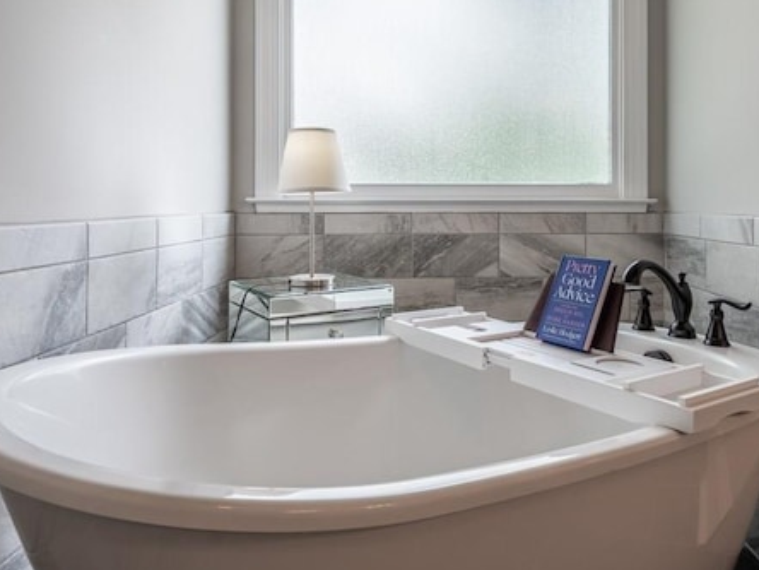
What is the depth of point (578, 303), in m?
1.340
